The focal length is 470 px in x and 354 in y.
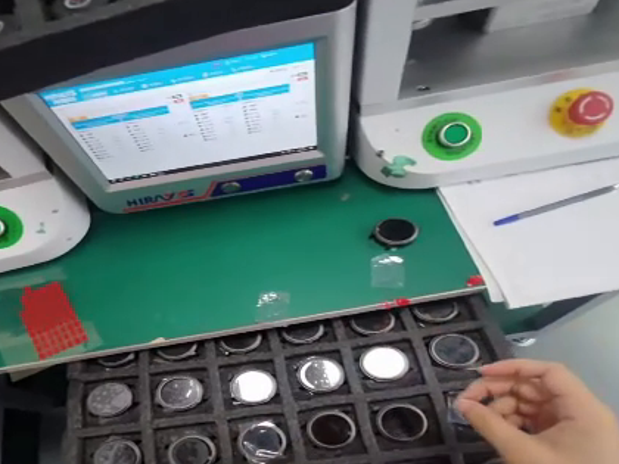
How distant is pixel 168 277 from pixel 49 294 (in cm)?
13.7

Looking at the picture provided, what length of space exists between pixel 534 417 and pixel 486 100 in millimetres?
392

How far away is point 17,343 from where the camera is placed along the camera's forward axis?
44.0 cm

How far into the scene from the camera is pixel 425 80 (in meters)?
0.525

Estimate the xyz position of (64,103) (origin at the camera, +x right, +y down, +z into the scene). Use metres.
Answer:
(-0.197, -0.133, 0.393)

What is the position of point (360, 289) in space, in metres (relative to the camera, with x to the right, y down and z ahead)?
(0.050, 0.078, 0.469)

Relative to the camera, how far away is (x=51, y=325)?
0.454m

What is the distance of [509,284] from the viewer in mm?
467

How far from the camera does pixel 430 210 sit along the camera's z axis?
1.750 ft

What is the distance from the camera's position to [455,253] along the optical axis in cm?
49.3

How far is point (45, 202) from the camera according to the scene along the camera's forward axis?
1.577 ft

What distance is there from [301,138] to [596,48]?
308mm

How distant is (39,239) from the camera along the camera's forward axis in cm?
47.7

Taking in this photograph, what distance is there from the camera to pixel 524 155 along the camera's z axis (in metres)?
0.531

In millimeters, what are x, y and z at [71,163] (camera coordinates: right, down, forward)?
(-229, -85, 455)
